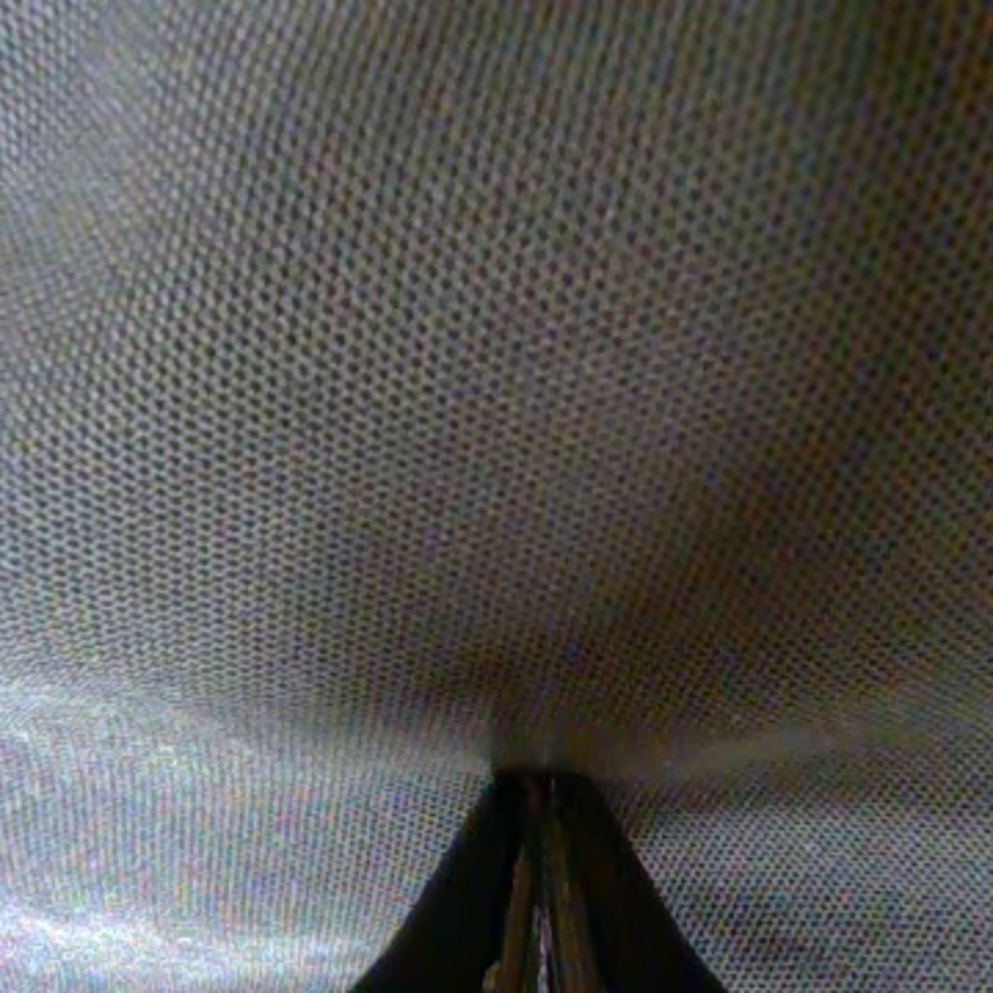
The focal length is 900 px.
### The fabric @ column 370, row 398 on the left side of the tool?
Yes.

### What is the forward (approach-axis) distance from the jaw tips to the fabric @ column 370, row 398 in cm? Number only.
0.6

